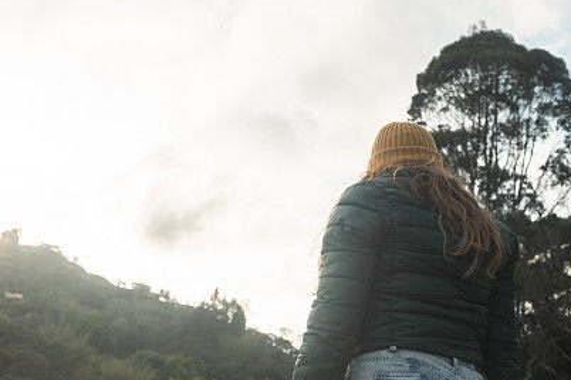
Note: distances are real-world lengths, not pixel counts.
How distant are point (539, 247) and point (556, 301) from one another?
2.36m

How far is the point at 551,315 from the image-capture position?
2116cm

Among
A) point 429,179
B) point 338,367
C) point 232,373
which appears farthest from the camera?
point 232,373

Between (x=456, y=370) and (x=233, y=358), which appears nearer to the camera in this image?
(x=456, y=370)

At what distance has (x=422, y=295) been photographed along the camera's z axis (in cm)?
154

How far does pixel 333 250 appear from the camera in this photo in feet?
5.30

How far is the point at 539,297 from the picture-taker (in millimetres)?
20898

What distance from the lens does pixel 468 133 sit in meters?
19.6

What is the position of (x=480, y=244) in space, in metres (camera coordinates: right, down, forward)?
(0.51, 0.14, 1.62)

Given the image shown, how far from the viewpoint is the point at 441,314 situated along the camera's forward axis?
5.05ft

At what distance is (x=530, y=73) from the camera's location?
766 inches

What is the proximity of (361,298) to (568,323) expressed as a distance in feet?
73.3

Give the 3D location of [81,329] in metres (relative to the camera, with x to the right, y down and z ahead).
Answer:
(-21.90, 15.28, 70.16)

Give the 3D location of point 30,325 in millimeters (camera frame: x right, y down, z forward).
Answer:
(-24769, 13416, 63874)

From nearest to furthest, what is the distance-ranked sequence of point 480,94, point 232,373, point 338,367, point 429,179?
point 338,367 < point 429,179 < point 480,94 < point 232,373

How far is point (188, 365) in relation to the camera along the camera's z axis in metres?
67.1

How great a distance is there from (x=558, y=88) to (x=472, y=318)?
20139mm

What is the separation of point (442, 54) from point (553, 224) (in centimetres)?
661

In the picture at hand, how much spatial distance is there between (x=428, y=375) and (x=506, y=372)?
0.49 m

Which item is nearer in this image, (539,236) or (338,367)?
(338,367)

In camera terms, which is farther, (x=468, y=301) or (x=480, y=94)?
(x=480, y=94)

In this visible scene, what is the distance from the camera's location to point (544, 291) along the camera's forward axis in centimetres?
2075

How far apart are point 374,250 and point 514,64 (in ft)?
64.0
